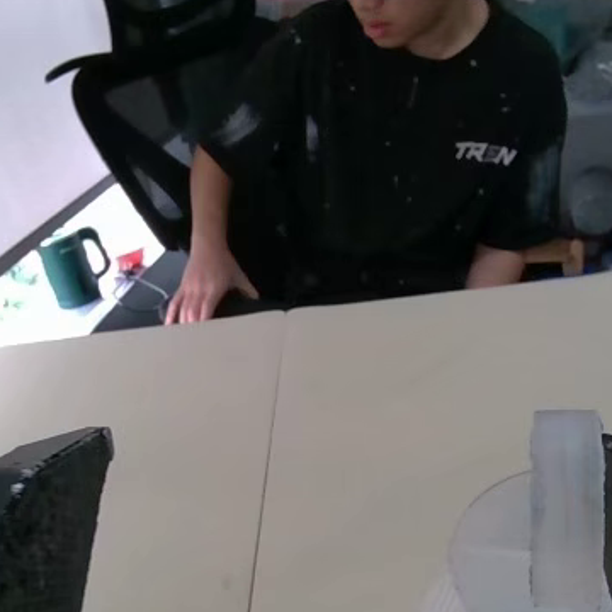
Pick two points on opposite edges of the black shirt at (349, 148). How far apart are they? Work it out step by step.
True size ≈ 47.5 cm
Opposite edges: (204, 148), (560, 148)
Size in pixels = 560 - 204 = 356 px
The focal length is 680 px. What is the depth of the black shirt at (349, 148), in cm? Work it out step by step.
Depth = focal length × true size / size in pixels = 680 × 47.5 / 356 = 90.7 cm
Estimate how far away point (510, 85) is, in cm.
84.7
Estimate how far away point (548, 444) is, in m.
0.094
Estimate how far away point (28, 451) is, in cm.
8.6
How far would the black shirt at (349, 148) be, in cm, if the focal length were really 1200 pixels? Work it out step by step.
Depth = focal length × true size / size in pixels = 1200 × 47.5 / 356 = 160.1 cm
